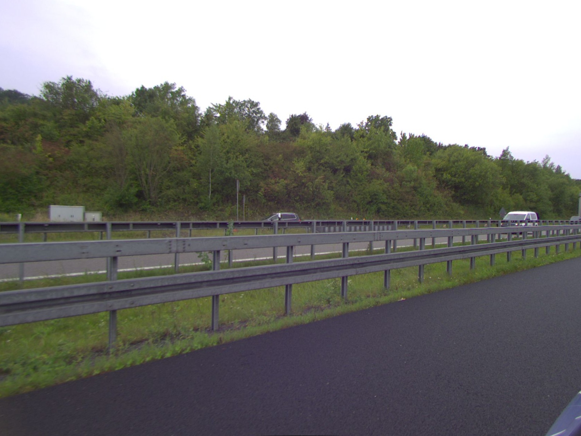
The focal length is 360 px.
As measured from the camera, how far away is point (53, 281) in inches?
252

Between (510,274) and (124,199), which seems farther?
(124,199)

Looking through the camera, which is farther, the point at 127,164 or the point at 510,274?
the point at 127,164

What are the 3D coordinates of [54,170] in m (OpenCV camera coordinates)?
(-23.75, -4.65, 37.04)

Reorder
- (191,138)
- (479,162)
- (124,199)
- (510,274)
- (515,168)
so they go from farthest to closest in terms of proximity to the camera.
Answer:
(515,168), (479,162), (191,138), (124,199), (510,274)

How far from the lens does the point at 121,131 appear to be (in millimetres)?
35558

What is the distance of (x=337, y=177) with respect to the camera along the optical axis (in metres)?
46.6

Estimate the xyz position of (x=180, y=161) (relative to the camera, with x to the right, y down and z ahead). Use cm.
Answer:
(-1262, -624, 4168)

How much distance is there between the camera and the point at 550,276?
28.6 ft

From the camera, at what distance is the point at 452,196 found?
190 ft

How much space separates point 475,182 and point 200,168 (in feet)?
145

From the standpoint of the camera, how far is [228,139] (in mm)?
39801

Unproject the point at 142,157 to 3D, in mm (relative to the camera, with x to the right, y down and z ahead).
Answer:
(-15090, -5941, 37304)

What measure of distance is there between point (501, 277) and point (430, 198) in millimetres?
44929

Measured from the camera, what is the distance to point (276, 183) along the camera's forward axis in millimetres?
41142

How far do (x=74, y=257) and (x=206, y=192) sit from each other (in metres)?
36.4

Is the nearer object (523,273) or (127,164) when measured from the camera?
(523,273)

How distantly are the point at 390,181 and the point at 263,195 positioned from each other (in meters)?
18.6

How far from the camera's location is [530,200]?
70.0 meters

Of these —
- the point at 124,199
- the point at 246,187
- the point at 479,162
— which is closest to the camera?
the point at 124,199

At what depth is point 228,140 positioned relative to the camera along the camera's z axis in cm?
3991

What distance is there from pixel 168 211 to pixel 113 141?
7936mm

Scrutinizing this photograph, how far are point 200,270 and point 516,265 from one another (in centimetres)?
873
